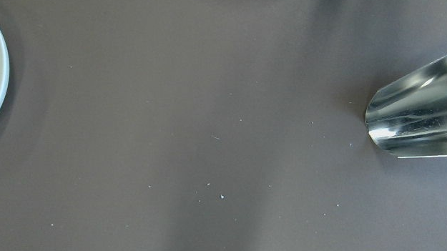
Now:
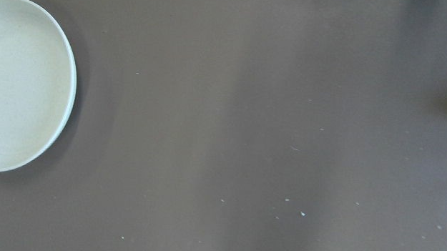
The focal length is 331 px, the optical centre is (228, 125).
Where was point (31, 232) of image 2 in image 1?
out of view
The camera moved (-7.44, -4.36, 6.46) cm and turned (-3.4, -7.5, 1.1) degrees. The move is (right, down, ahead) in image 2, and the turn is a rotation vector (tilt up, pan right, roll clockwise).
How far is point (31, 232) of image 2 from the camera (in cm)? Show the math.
Match in image 1: out of view, so can't triangulate
Estimated depth ≈ 36.9 cm
